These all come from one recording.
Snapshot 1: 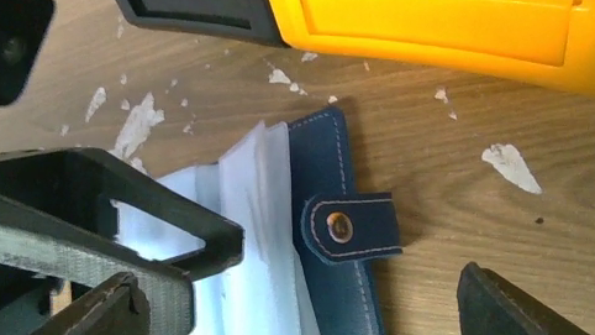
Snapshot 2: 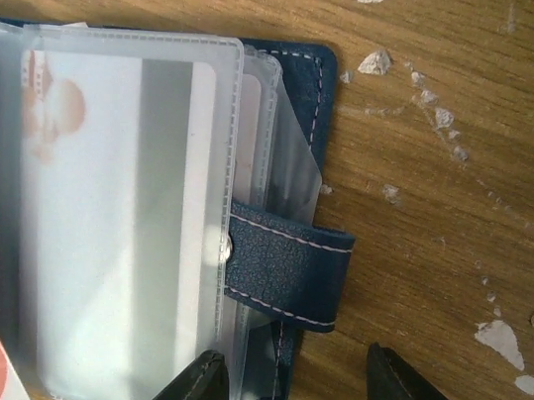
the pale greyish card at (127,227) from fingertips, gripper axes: left by 39 mm, up by 35 mm and forward by 9 mm
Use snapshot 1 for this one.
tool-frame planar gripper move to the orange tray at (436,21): right by 41 mm and up by 37 mm
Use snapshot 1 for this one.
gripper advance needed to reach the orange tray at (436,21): 78 mm
